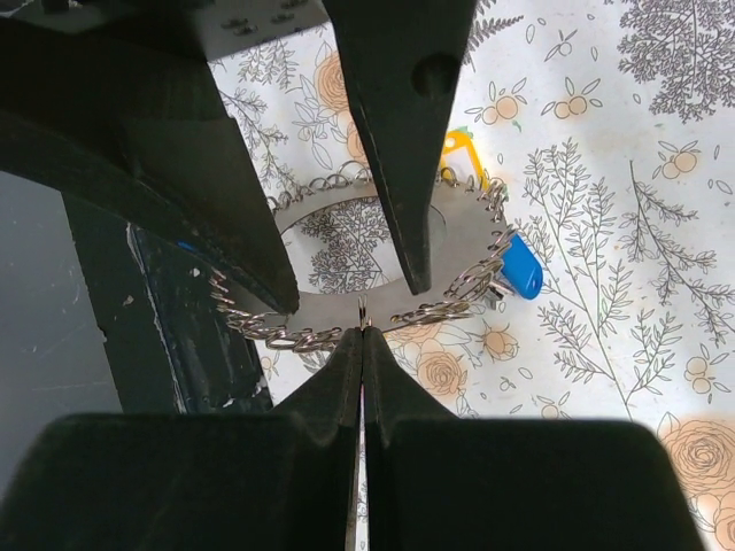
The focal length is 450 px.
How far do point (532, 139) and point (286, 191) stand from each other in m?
0.151

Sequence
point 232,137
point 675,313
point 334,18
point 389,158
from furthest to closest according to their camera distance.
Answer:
point 675,313 > point 232,137 > point 389,158 > point 334,18

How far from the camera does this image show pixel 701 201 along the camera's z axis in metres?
0.227

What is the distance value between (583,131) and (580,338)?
11.2 centimetres

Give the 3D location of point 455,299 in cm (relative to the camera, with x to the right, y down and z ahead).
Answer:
(3.2, 0.7, 16.5)

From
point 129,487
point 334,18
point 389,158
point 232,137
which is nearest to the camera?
point 129,487

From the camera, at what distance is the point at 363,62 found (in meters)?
0.068

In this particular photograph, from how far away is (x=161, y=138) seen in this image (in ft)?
0.305

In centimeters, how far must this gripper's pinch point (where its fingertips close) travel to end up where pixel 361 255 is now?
13.4

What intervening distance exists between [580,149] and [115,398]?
14.14 inches

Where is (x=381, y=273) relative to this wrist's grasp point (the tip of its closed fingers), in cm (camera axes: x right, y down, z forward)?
(1.0, -2.3, 12.6)

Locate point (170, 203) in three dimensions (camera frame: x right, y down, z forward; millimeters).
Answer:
(-42, -16, 95)

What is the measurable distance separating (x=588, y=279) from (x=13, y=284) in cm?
42.9

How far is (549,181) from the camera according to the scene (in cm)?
24.7

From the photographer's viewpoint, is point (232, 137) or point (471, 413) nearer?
point (232, 137)

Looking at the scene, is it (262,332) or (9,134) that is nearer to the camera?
(9,134)

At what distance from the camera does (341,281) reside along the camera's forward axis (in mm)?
283

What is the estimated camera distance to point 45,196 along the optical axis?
1.152 feet

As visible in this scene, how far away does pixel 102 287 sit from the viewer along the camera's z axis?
0.337 meters

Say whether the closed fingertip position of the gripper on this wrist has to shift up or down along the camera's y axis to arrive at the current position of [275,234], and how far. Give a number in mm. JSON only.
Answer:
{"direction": "up", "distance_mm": 33}

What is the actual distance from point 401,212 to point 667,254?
0.195 metres

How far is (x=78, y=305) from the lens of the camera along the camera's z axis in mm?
346

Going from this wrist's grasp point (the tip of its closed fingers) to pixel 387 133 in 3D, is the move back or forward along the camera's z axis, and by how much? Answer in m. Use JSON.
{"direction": "back", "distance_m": 0.065}

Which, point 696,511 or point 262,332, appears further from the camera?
point 696,511

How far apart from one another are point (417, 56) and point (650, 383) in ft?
0.781

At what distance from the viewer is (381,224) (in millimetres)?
275

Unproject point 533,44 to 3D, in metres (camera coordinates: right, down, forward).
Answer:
(0.091, -0.130, 0.246)
